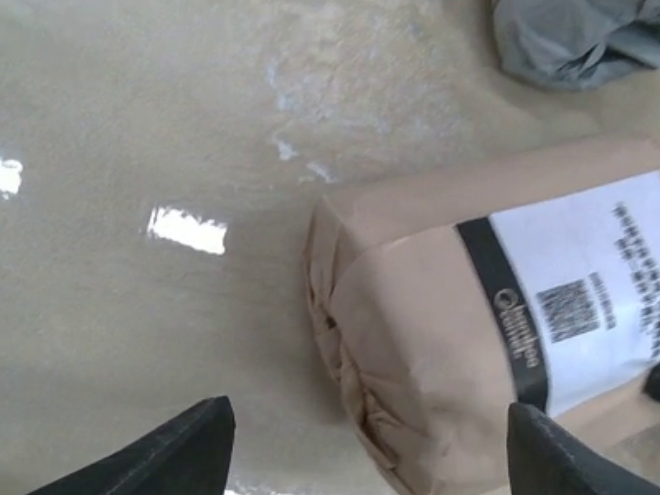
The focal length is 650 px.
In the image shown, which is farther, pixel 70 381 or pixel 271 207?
pixel 271 207

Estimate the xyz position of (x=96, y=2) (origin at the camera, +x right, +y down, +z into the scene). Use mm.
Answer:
(-77, -81, 233)

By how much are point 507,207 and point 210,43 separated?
129mm

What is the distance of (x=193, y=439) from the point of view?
4.73 inches

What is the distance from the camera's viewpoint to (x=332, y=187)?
10.24 inches

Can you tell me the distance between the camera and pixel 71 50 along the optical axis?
0.229 metres

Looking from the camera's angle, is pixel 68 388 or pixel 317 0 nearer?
pixel 68 388

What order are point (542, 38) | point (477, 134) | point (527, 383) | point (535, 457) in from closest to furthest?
1. point (535, 457)
2. point (527, 383)
3. point (542, 38)
4. point (477, 134)

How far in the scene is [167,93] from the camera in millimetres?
240

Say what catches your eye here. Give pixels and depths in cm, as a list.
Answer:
- table (63, 58): 22.8 cm

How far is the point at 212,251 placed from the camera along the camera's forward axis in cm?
24.2

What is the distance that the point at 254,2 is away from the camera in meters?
0.253

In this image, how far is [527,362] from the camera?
0.159 metres

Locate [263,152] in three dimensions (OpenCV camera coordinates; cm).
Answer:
(-2.4, -3.5, 25.1)

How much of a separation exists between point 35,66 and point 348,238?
0.123 metres

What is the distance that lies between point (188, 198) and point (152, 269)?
2.8cm

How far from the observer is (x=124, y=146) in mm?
234

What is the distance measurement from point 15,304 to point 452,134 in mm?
180
